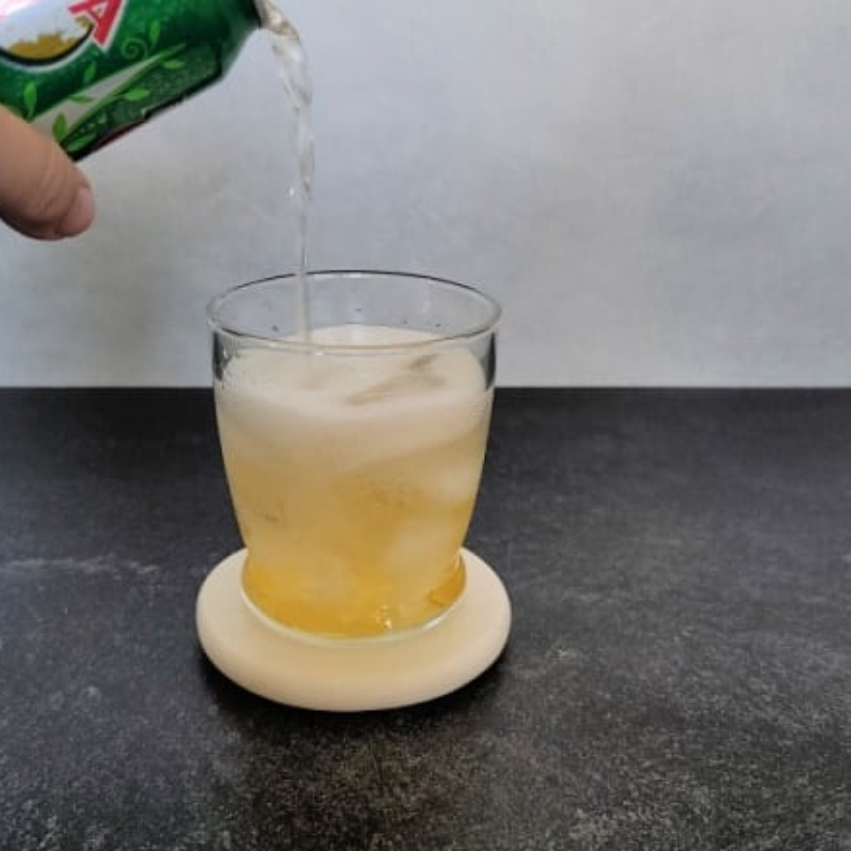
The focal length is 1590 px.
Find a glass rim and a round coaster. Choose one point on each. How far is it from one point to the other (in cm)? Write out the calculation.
Glass rim: pixel (356, 350), depth ≈ 45.2 cm
Round coaster: pixel (354, 660), depth ≈ 47.5 cm
Gap across the image ≈ 9.2 cm
Depth gap = 47.5 − 45.2 = 2.3 cm
Distance = √(gap across the image² + depth gap²) = √(9.2² + 2.3²) = 9.5 cm
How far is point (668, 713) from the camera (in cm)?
47.2
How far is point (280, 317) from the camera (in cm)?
51.0
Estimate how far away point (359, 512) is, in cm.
46.5
